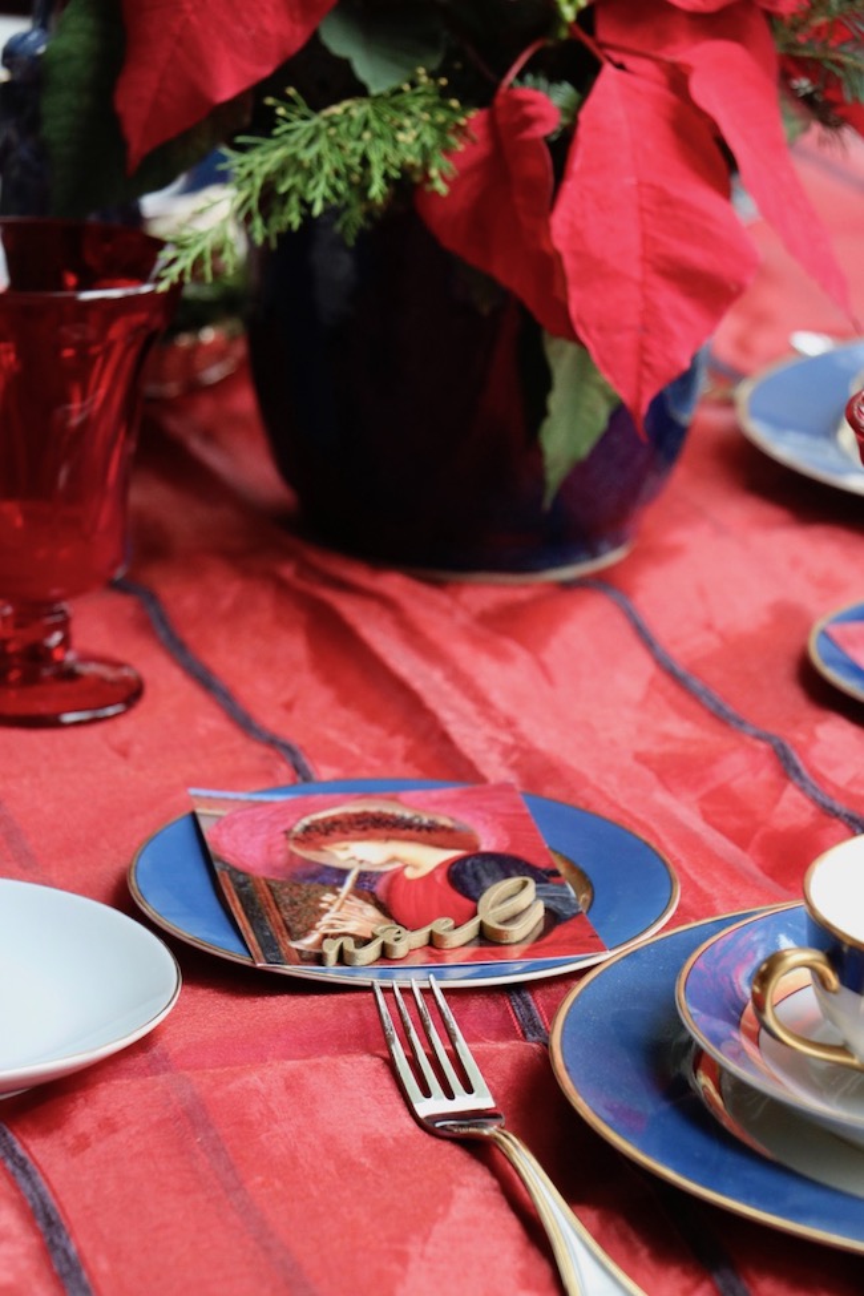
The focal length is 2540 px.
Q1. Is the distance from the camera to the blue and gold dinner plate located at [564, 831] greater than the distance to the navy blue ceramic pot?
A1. No

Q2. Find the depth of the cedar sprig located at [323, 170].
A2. ~116.9 cm

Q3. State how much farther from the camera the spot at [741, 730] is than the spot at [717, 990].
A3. ~31.4 cm

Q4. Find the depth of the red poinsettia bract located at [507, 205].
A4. ~116.1 cm

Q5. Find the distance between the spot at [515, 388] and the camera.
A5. ~127.8 cm

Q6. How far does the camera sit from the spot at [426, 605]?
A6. ~132.5 cm

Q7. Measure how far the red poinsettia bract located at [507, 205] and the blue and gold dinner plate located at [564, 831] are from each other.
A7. ~29.9 cm

